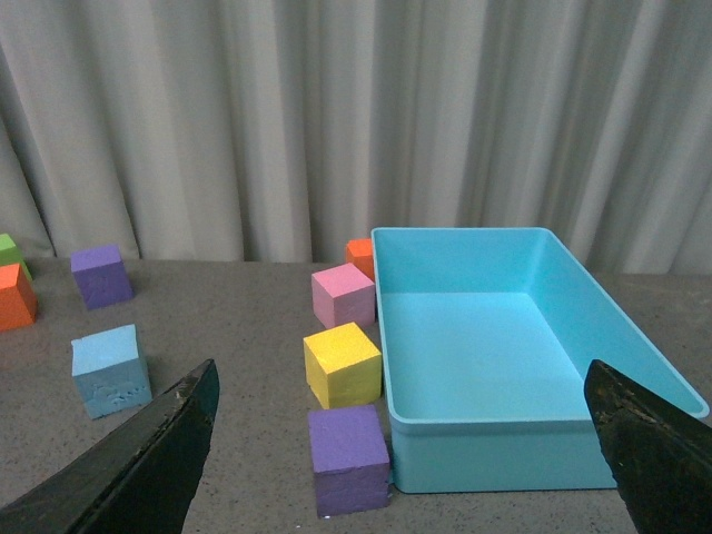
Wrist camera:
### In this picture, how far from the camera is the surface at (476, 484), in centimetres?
36.5 cm

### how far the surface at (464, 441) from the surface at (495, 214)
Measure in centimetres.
48.0 cm

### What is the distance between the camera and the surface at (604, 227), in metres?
0.718 m

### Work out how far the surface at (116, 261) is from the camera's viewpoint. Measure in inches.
23.4 in

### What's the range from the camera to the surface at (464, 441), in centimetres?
33.0 cm

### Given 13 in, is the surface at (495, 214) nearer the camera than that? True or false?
false

